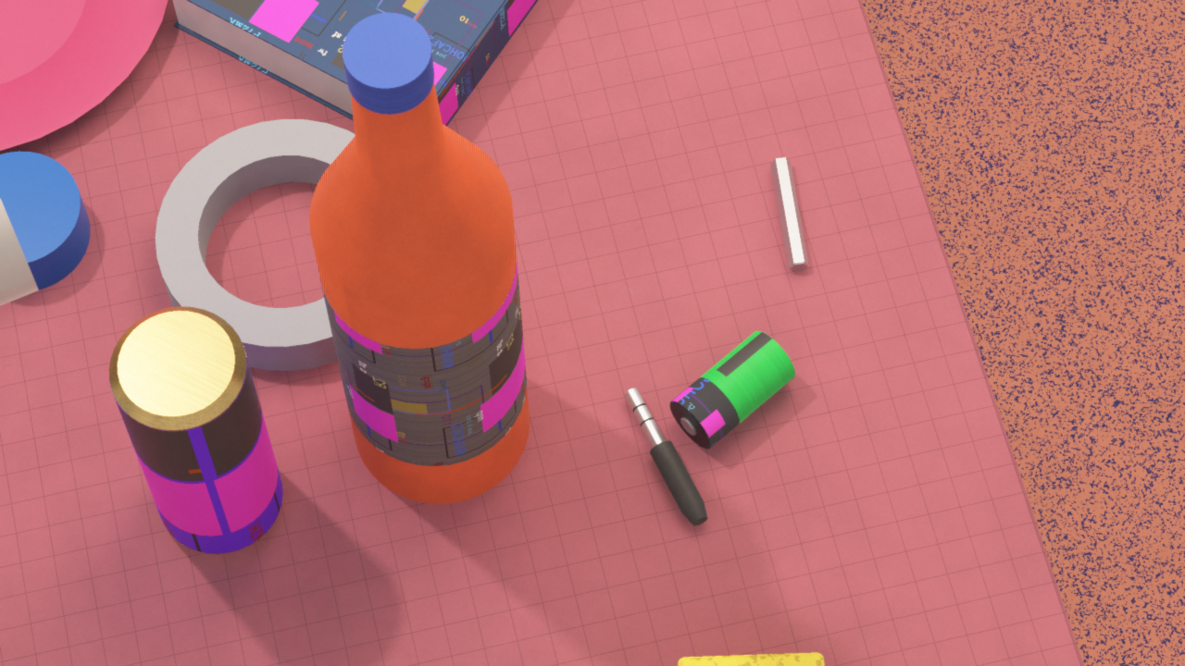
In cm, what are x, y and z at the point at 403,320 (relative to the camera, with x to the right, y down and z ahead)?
(-7.0, -0.5, 105.8)

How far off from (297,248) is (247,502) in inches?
5.84

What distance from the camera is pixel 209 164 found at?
1261 mm

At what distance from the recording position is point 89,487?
121.9 cm

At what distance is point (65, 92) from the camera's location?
1292 mm

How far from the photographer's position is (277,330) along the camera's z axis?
1224 mm

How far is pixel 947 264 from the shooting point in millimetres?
1262

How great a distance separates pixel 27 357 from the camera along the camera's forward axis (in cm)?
124.7

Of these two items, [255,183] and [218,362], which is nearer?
[218,362]

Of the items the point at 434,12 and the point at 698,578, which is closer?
the point at 698,578

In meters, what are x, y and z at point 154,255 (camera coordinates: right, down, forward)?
(-0.195, -0.034, 1.268)

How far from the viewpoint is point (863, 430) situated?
1225 mm

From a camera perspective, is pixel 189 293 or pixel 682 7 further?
pixel 682 7

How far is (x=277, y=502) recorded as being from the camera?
1199 mm

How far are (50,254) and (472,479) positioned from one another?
0.213 m

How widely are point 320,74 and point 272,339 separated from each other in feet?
0.439

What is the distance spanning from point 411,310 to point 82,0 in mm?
354

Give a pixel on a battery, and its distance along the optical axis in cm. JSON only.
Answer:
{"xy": [732, 389], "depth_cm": 120.7}
